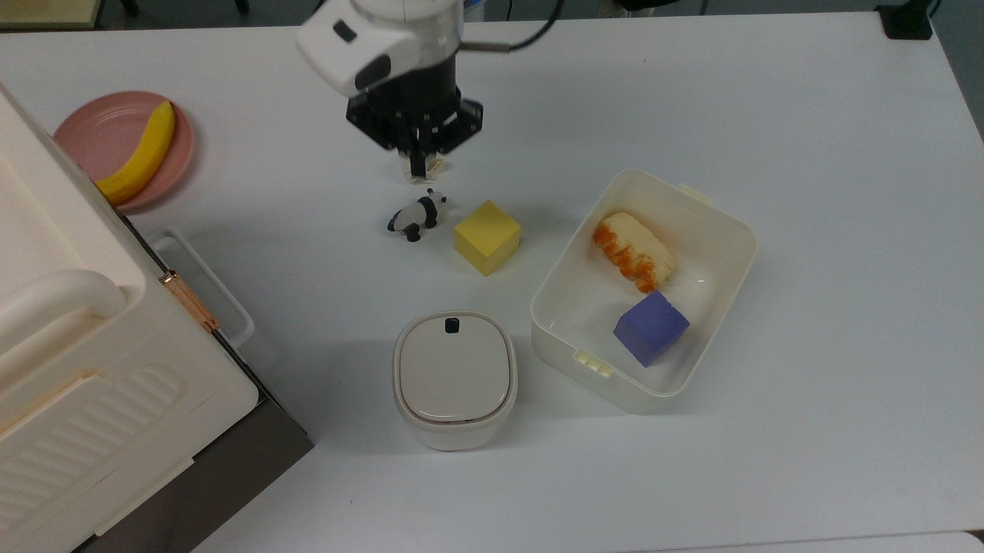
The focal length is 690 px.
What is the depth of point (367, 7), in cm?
49.3
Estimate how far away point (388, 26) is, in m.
0.50
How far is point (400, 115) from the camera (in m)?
0.61
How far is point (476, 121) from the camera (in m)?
0.63
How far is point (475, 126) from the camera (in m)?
0.63
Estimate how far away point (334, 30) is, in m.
0.51
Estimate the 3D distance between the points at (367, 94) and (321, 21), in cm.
10.7
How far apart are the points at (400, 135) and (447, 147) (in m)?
0.05
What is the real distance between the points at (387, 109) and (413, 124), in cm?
2.9
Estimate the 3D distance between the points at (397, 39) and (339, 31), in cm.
4.5
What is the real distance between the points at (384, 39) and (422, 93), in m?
0.08
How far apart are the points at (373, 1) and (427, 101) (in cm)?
11.0
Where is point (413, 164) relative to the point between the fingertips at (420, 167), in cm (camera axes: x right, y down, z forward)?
-0.5, 0.0, -2.1
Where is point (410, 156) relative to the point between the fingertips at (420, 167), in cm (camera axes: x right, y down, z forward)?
-0.6, -0.6, -3.4
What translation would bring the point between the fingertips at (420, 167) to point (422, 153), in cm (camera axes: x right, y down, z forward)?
0.6, -0.8, -4.0
